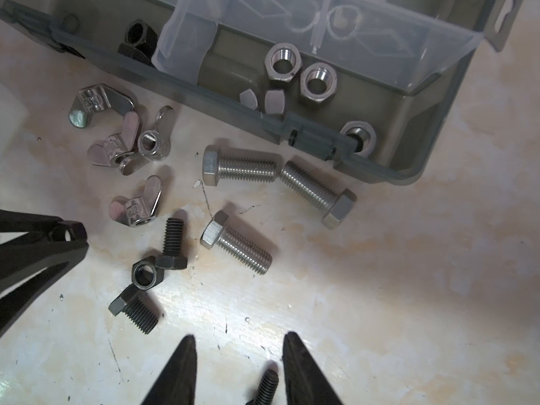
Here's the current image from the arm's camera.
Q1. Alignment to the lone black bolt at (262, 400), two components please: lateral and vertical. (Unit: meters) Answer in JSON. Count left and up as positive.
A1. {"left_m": -0.013, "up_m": -0.097}

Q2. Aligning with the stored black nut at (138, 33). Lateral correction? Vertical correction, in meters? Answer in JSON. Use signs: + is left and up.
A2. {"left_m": 0.081, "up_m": 0.117}

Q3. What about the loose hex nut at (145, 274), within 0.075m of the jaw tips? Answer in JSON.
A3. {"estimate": false}

